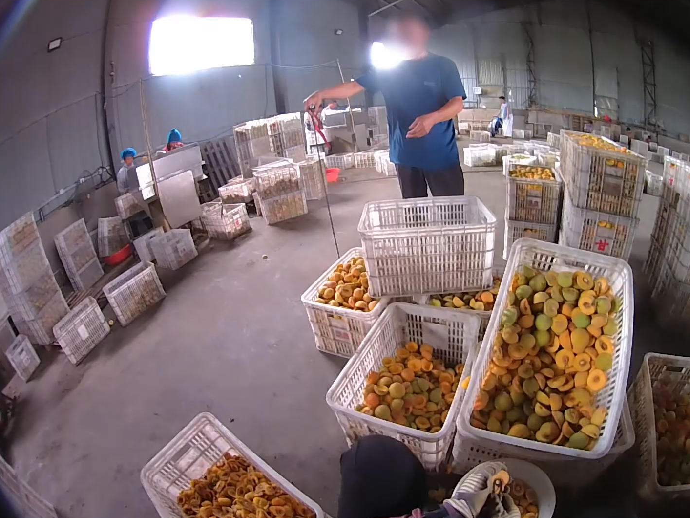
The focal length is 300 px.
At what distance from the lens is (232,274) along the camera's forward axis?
2334 millimetres

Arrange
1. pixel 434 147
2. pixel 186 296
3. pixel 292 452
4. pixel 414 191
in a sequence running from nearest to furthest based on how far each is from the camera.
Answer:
pixel 292 452
pixel 434 147
pixel 414 191
pixel 186 296

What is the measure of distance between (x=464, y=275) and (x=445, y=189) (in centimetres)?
57.4

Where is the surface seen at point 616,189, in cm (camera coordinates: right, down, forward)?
(109.4, -31.3, 82.7)

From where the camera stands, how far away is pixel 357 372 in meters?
0.927

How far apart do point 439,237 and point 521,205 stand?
892 millimetres

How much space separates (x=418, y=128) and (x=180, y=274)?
8.171 feet

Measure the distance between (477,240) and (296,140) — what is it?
164.93 inches

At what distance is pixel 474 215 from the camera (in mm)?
1235

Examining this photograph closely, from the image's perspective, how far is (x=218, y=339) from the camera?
1614 mm

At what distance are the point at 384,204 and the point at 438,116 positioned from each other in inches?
18.81

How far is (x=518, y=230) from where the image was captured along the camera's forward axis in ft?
5.383

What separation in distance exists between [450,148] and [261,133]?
3.604m

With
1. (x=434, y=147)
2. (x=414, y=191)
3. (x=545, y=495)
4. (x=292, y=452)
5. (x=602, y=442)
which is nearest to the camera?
(x=602, y=442)

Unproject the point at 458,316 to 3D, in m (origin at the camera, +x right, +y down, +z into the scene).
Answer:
(0.404, 0.205, 1.005)

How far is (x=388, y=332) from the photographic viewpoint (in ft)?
3.668

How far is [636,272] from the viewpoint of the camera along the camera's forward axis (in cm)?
130.0

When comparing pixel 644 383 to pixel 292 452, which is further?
pixel 292 452

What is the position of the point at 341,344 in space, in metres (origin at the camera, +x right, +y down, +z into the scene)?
(-0.023, 0.374, 1.287)

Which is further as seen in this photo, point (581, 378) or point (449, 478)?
point (449, 478)

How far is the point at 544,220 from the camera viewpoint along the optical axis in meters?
1.506

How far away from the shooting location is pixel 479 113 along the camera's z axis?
9175mm
